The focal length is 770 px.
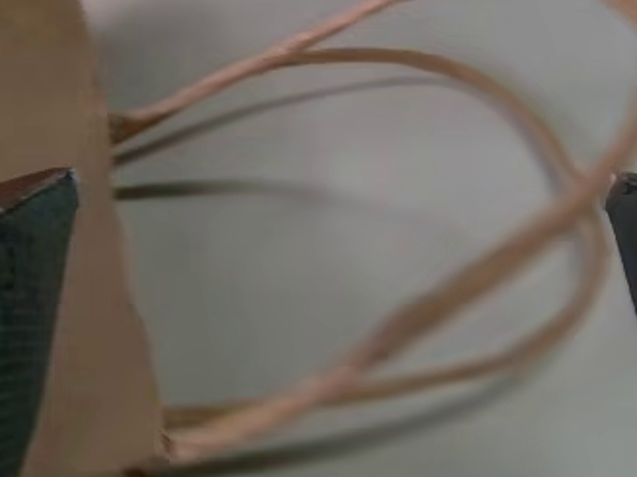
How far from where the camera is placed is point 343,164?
0.168 m

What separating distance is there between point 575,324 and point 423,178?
1.66 inches

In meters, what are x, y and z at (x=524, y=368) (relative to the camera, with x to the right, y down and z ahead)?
(0.035, 0.022, 0.139)

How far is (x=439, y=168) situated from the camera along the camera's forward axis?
0.163 m

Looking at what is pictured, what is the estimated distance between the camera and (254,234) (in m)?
0.162

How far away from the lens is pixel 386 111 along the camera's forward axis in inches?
6.78

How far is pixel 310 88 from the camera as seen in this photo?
178mm

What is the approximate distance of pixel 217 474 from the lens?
136 millimetres

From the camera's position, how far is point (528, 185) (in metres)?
0.157

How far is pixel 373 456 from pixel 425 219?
0.048m

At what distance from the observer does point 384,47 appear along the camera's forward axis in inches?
7.10

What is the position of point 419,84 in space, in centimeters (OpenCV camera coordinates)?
(2.3, -3.5, 17.4)

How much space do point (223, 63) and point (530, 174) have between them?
0.078m

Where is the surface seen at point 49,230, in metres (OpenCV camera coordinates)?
(-0.032, -0.001, 0.089)

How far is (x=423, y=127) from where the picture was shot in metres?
0.169
